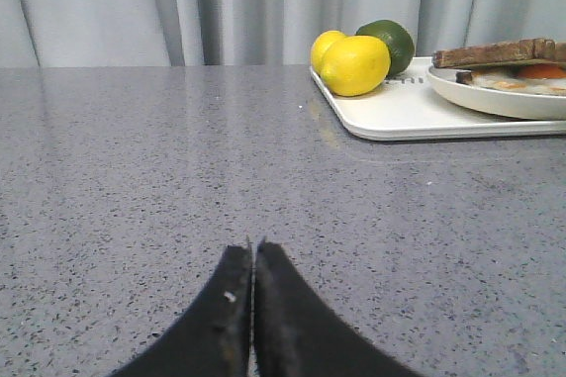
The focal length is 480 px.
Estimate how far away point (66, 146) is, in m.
0.42
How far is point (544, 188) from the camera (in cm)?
32.6
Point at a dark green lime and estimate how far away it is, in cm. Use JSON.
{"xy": [390, 42], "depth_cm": 56.8}
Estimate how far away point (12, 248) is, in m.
0.28
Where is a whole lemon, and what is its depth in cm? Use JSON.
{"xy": [355, 65], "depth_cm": 50.2}
